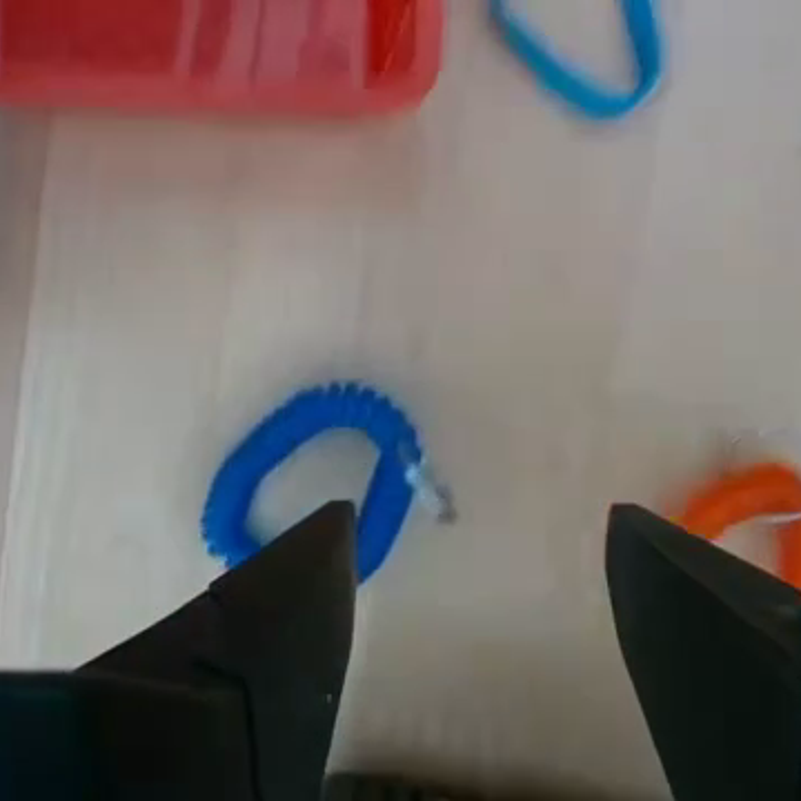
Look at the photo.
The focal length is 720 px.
What horizontal direction in the frame should the small orange clip at pixel (762, 490) be shifted so that it lines up with the gripper?
Left
If you use the red basket at pixel (297, 56) as a reference, is the small orange clip at pixel (762, 490) on the left or the right in the photo?
Right
Say whether the red basket at pixel (297, 56) appears up or down from the small orange clip at pixel (762, 490) in the image.
Up
